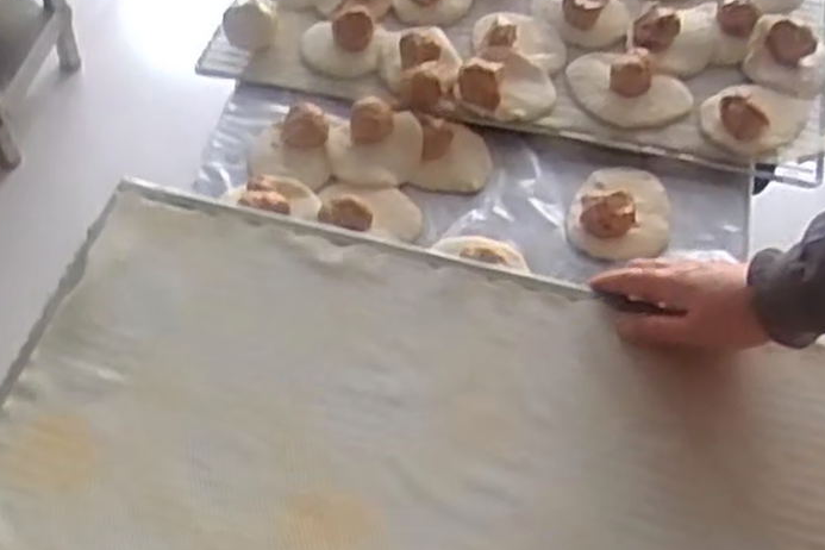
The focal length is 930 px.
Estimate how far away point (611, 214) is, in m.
0.790
